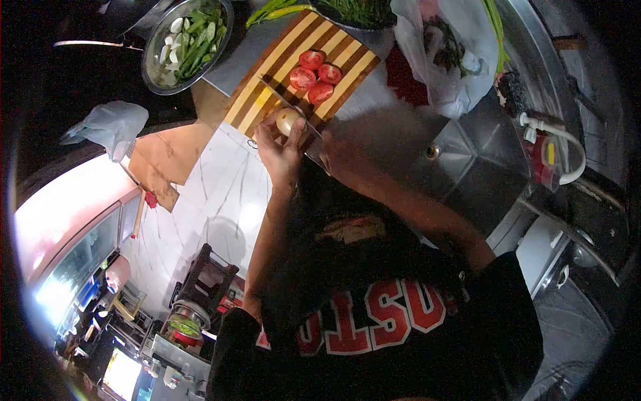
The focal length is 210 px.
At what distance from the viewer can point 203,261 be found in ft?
4.248

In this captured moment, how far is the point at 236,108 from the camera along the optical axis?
35.9 cm

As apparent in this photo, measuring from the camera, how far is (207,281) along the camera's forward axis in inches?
51.90

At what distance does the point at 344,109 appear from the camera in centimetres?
38.9

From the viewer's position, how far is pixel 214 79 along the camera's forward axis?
0.334 metres

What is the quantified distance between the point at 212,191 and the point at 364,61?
125.9 centimetres

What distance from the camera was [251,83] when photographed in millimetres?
343

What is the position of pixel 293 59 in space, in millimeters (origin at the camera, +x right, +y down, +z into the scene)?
(-68, -274, 329)

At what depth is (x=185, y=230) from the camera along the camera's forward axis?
4.310 ft

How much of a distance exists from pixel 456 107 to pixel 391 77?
0.511 feet

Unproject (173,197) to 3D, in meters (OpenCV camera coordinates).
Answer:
(-1.146, -0.017, 1.201)

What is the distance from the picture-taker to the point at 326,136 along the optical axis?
0.353 metres

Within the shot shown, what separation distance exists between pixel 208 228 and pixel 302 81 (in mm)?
1379

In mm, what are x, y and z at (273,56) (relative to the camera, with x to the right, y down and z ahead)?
(-109, -286, 326)

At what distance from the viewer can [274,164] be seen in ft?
1.058
